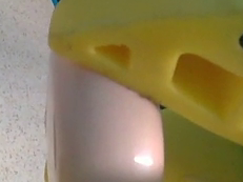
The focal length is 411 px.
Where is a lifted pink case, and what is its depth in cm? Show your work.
Location: (104, 161)
Endpoints: (50, 154), (163, 154)
Size in pixels = 163 - 50 = 113 px
Real size: about 2.0 cm
Distance from the camera = focal length * real size / size in pixels = 411 * 2.0 / 113 = 7.3 cm
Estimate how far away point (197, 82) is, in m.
0.068
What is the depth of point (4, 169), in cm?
35.7
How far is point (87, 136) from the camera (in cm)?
6.9
